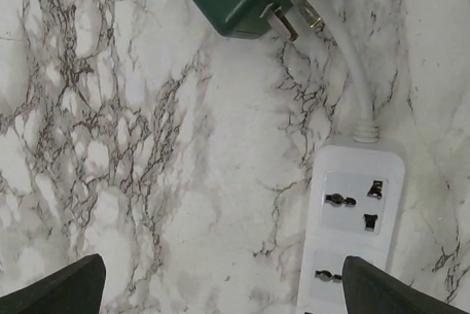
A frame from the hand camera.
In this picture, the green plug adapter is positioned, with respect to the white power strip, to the left.
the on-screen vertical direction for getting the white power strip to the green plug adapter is up
